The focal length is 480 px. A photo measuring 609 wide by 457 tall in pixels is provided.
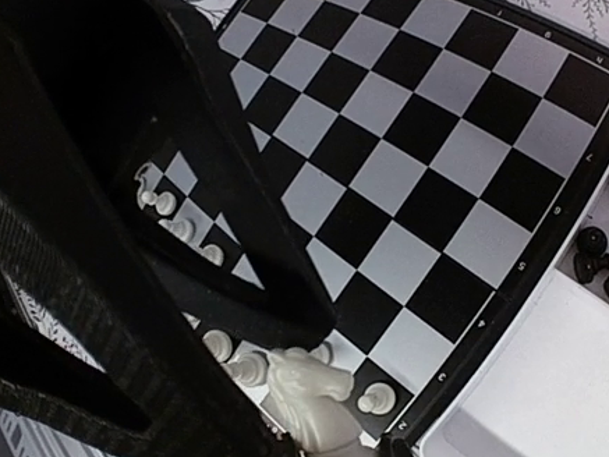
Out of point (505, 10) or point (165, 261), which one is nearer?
point (165, 261)

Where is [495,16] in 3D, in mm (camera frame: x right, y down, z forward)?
(106, -119, 233)

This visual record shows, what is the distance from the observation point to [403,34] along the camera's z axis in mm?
258

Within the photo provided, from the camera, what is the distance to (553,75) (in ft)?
0.70

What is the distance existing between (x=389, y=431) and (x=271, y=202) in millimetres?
170

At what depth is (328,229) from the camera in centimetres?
25.5

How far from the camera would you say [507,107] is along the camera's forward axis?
0.726 feet

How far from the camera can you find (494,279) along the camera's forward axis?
21.0 cm

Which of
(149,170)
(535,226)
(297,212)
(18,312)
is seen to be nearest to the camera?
(535,226)

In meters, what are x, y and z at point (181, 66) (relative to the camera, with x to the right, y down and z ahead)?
(-0.025, -0.033, 0.090)

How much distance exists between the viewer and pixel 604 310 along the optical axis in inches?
7.17

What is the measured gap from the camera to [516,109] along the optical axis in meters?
0.22

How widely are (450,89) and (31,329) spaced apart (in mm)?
227

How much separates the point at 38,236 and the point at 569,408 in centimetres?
23.0

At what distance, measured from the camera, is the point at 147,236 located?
0.11 meters

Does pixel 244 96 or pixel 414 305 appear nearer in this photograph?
pixel 414 305

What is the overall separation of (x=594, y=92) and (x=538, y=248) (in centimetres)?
8.6

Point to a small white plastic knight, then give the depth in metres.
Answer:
(317, 414), 0.088 metres
